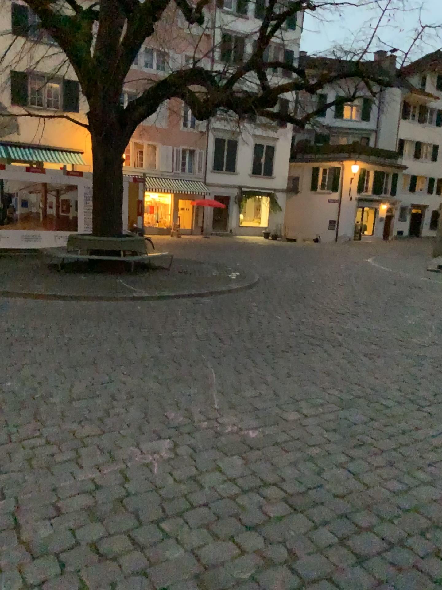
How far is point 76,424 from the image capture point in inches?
125

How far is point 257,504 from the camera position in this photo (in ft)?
7.71

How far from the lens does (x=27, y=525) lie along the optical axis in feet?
6.84

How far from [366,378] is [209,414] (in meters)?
1.73

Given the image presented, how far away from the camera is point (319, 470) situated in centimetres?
273

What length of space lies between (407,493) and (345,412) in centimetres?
107

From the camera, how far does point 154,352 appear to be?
4.86 meters

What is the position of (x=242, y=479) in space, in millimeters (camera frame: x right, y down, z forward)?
(114, 1008, 2574)

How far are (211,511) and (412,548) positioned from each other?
0.88 m

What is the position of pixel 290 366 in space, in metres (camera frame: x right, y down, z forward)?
(0.67, 0.74, 4.66)

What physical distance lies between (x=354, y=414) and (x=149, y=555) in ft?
6.79

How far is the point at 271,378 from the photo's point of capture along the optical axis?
431 cm

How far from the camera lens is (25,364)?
431cm

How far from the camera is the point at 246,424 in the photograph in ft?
10.8

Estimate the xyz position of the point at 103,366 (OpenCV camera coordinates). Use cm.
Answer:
(-105, 70, 437)

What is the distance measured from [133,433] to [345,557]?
1519 mm

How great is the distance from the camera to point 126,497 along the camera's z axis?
2342mm

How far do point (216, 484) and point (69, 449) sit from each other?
91 cm
